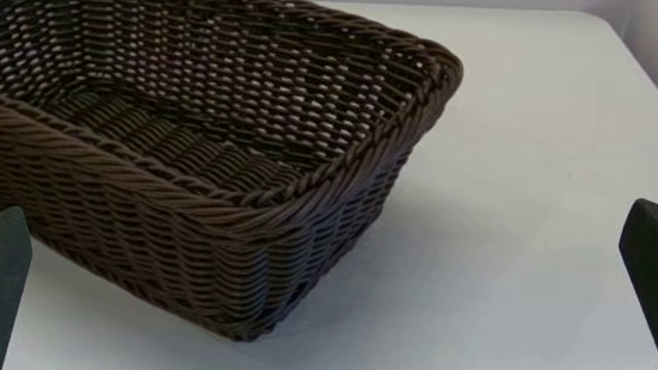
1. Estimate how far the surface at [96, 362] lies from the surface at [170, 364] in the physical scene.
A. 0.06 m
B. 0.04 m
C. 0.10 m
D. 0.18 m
B
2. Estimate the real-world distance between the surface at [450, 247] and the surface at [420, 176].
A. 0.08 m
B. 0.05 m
A
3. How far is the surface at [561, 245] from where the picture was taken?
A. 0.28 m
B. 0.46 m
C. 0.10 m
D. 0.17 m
B
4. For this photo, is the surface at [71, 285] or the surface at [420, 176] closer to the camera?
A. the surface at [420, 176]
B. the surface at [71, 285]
B
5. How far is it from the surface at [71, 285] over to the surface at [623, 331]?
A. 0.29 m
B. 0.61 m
A
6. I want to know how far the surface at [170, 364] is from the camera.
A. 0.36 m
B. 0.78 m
A
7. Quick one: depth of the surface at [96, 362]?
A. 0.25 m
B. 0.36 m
B
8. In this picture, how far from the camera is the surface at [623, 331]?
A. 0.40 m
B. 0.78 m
A
